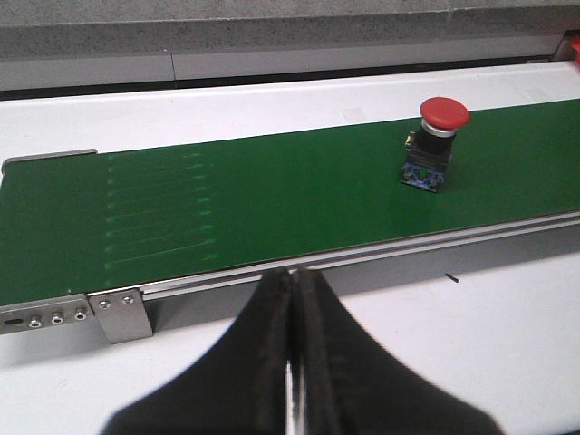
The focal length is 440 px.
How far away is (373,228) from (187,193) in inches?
6.24

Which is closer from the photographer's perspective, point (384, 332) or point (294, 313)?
point (294, 313)

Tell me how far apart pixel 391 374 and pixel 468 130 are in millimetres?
432

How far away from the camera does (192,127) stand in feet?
1.796

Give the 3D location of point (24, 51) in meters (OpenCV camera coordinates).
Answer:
(-0.309, -0.169, 0.519)

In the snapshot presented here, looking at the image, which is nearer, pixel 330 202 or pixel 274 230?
pixel 274 230

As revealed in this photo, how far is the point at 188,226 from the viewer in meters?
0.352

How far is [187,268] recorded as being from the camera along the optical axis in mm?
324

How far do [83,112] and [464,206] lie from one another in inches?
17.80

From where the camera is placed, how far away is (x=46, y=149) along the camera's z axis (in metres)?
0.504

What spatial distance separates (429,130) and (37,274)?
31.2 centimetres

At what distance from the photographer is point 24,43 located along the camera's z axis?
51.2cm

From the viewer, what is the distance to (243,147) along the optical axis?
1.386ft

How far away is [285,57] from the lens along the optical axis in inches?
23.86

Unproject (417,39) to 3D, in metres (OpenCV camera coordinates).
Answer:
(0.174, -0.217, 0.614)

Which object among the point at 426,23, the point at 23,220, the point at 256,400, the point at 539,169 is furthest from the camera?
the point at 426,23

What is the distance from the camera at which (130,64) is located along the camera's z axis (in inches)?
22.30

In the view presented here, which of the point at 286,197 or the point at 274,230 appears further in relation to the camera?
the point at 286,197

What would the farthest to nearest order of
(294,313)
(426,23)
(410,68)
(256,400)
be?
(410,68) → (426,23) → (294,313) → (256,400)

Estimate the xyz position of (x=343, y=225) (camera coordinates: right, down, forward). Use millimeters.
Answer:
(42, 23, 360)

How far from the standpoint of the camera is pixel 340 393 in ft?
0.215

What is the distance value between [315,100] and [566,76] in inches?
15.56

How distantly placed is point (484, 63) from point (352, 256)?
19.31 inches
